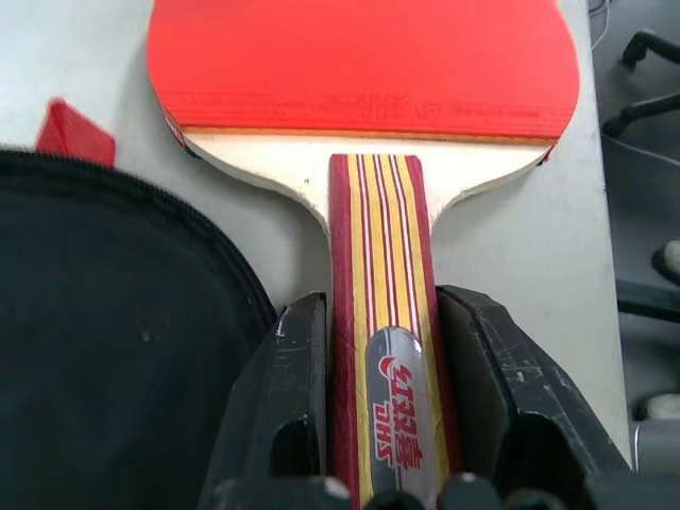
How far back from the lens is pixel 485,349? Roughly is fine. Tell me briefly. I'd estimate 0.07 m.
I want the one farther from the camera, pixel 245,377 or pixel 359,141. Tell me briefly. The farther one is pixel 359,141.
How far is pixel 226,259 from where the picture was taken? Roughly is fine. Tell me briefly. That's 0.12 m.
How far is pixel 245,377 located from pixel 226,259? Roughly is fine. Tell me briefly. That's roughly 0.06 m.
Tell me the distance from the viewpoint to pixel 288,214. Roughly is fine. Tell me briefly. The camera is 0.14 m from pixel 288,214.
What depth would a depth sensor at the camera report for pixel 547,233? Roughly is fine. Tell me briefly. Its depth is about 0.14 m.
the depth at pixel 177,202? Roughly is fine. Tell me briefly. Approximately 0.13 m.
